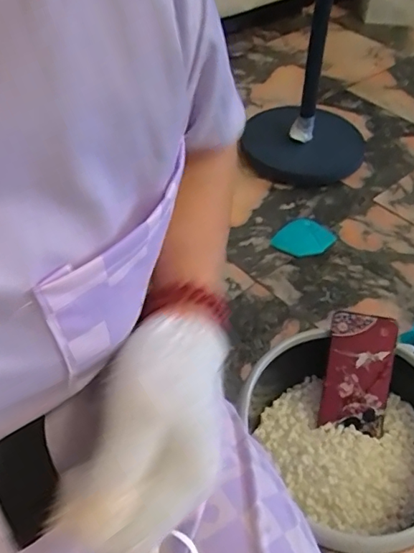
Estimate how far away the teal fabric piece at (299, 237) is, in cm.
112.1
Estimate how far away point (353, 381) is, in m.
0.587
